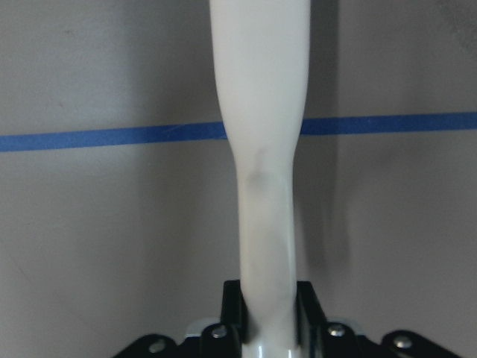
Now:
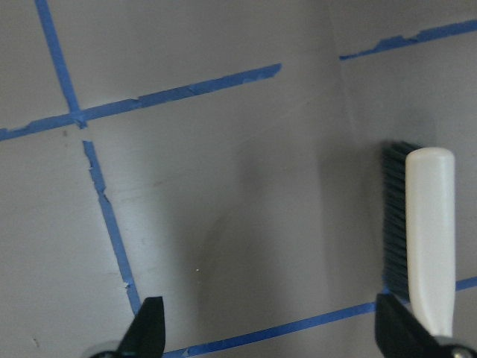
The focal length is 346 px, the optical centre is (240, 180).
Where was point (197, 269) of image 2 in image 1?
out of view
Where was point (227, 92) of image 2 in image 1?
out of view
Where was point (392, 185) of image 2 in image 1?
out of view
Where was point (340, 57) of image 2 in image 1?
out of view
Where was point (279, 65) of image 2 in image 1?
out of view
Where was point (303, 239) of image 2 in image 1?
out of view
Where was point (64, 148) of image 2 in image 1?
out of view
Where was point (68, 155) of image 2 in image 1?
out of view
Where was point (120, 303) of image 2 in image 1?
out of view
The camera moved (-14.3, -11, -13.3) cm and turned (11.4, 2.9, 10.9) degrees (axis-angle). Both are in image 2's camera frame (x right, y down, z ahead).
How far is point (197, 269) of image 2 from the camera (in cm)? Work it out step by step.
Same point in image 1: out of view, so can't triangulate
Estimated depth ≈ 32.5 cm
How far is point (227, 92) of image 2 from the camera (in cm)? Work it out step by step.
Same point in image 1: out of view, so can't triangulate
Estimated depth ≈ 30.5 cm
